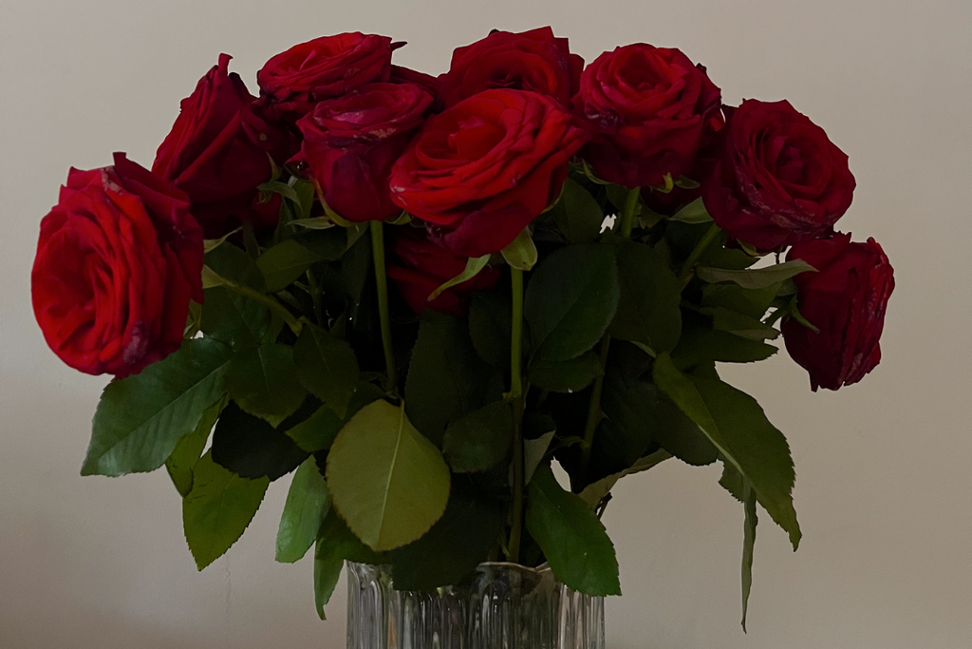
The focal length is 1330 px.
| distance from camera to the red rose @ 117,269 | 459 mm. |
| distance from camera to the bouquet of red roses | 564 mm. |
| distance from camera to pixel 753,164 | 511 mm. |
